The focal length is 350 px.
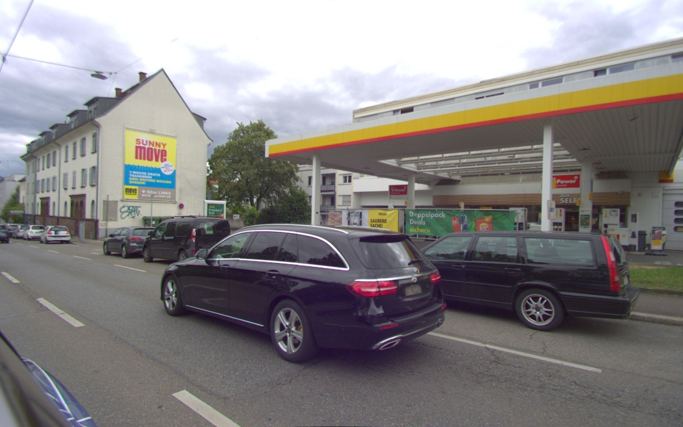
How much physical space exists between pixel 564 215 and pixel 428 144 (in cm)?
848

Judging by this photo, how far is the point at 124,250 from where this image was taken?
16082 mm

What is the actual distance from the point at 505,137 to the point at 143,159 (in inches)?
1299

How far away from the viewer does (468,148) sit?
16554 mm

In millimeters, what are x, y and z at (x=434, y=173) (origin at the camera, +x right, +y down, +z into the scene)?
(7153, -2754, 25852)

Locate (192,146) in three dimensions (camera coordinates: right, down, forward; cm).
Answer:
(-1563, -700, 3867)

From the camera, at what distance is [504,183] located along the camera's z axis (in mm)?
27128

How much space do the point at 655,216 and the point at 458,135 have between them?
58.7 ft

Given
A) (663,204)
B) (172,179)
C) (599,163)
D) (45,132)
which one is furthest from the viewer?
(45,132)

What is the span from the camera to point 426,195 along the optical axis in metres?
34.9

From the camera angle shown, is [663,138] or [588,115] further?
[663,138]

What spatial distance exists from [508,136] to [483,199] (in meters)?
14.8

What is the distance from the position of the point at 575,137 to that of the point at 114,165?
3575 cm

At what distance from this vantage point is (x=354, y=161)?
2162 centimetres

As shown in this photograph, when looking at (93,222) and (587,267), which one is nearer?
(587,267)

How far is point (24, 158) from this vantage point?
58.2 m

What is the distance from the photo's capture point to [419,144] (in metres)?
16.4

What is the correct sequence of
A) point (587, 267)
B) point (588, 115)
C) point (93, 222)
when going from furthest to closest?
point (93, 222) → point (588, 115) → point (587, 267)

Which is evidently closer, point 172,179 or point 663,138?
point 663,138

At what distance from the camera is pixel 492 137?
14484 millimetres

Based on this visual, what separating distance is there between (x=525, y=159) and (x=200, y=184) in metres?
32.3

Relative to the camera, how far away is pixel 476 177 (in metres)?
28.9

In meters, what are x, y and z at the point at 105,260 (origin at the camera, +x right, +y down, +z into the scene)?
(-9.00, 1.83, 13.87)
